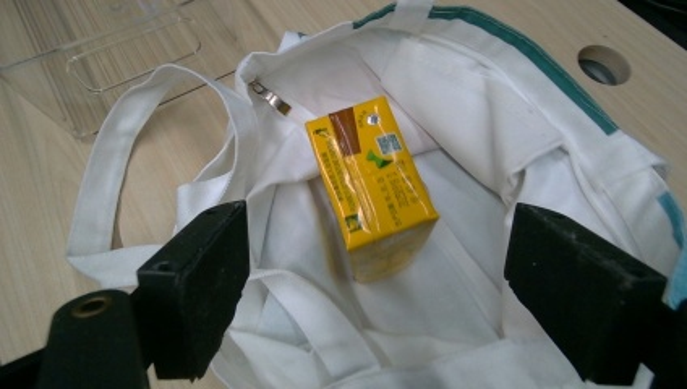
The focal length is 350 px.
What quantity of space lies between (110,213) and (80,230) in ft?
0.071

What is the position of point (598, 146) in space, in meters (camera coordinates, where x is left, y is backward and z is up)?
(-0.153, -0.209, 0.029)

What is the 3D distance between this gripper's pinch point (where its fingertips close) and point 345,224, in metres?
0.033

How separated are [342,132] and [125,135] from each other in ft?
0.652

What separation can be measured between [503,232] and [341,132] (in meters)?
0.145

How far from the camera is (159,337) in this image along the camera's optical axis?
0.215ft

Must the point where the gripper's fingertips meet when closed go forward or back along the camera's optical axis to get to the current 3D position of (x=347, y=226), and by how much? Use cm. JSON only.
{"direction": "forward", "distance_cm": 3.1}

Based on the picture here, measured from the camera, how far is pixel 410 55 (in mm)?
264

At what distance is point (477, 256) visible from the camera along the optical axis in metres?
0.246

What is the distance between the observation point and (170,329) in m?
0.065

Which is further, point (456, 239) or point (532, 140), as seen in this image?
point (456, 239)

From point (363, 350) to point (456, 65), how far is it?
8.15 inches

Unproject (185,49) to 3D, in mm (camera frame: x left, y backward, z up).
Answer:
(143, -317, 131)

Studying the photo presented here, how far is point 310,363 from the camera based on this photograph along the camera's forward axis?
0.182m

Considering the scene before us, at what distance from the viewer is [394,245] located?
161mm

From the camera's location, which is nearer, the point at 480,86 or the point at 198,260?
the point at 198,260

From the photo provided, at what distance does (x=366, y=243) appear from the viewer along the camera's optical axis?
0.468 ft

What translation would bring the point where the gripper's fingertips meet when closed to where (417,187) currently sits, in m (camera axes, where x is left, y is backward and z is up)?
(-0.022, -0.035, 0.010)

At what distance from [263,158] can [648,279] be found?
217mm

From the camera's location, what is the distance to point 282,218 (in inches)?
9.64

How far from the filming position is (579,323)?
7.1cm

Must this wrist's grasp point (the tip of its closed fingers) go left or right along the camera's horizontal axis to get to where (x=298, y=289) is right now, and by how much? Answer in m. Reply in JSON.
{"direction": "left", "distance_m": 0.034}

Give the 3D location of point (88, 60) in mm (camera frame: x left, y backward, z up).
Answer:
(225, -308, 118)

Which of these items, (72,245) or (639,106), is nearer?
(72,245)

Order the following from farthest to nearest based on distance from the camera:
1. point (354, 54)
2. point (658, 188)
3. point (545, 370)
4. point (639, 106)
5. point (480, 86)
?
point (639, 106) > point (354, 54) > point (480, 86) > point (658, 188) > point (545, 370)

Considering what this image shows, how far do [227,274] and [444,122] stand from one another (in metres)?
0.216

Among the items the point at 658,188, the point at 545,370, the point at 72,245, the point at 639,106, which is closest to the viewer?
the point at 545,370
